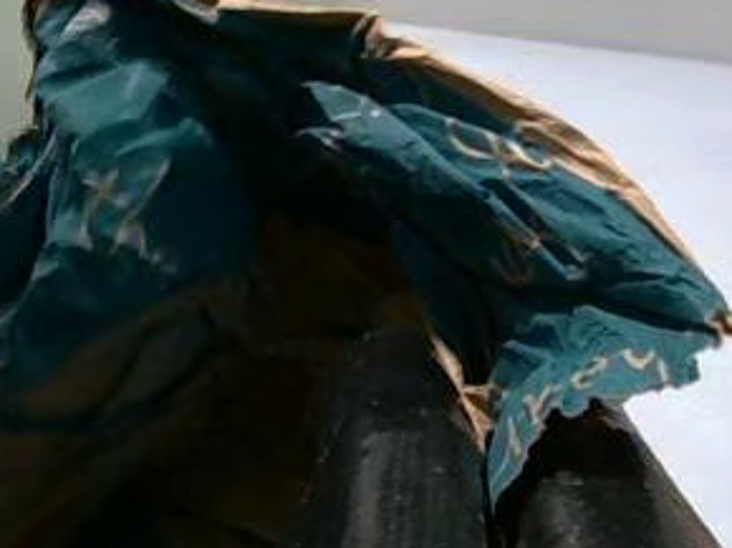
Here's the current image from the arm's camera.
Q1. What depth does the camera see the point at (x=213, y=450) at?
A1. 0.138 m

Q2. Which is closest to the camera between the point at (x=278, y=362) and the point at (x=559, y=430)?
A2. The point at (x=559, y=430)

Q3. How much distance separates the camera from the point at (x=140, y=157)?
A3. 0.106 m

